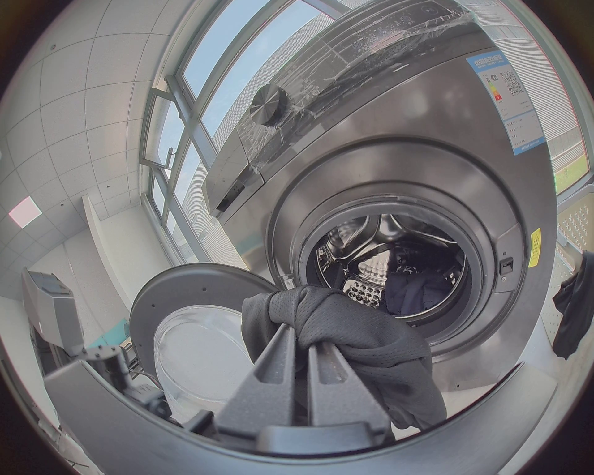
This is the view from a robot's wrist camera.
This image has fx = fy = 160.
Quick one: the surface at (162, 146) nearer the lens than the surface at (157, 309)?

No.

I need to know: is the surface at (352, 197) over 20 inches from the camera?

No.

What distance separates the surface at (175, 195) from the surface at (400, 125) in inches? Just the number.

119.0

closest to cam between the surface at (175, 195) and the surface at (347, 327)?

surface at (347, 327)

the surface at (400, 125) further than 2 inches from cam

Yes.

